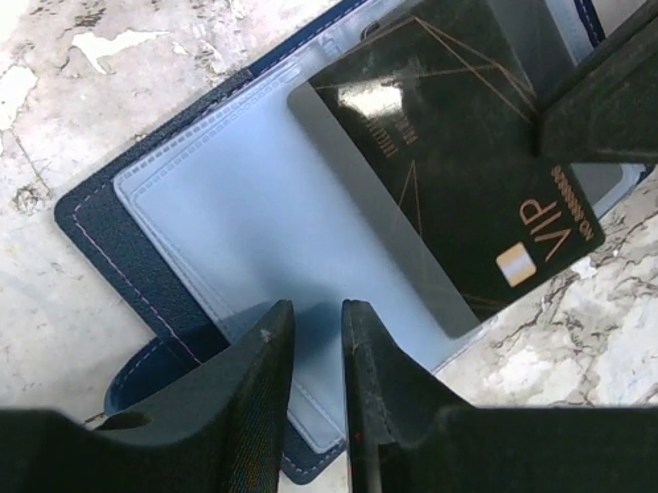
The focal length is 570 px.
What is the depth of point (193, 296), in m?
0.144
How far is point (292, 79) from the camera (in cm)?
14.5
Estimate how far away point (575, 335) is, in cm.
20.2
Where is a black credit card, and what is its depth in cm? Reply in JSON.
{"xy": [453, 142], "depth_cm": 15.0}
